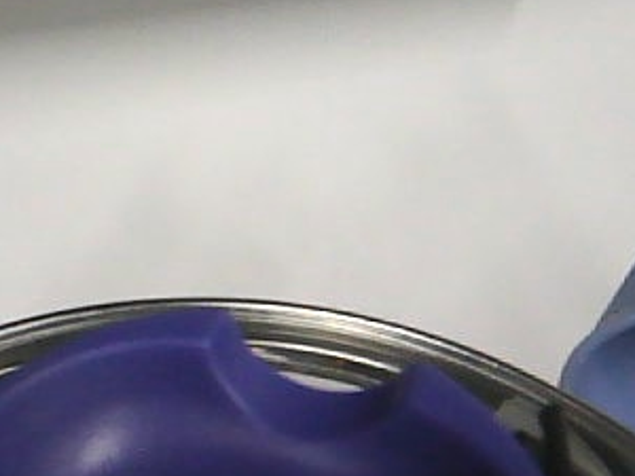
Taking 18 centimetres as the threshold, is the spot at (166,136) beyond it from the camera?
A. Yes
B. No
A.
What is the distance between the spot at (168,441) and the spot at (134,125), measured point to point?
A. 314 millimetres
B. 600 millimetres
A.
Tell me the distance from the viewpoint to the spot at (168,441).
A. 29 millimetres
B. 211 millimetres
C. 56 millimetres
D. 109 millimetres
D.
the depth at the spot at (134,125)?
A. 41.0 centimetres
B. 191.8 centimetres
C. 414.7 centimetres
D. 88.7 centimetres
A.
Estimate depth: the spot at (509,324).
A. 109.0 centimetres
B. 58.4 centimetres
B.
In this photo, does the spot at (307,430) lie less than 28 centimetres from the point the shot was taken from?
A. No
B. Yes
B.
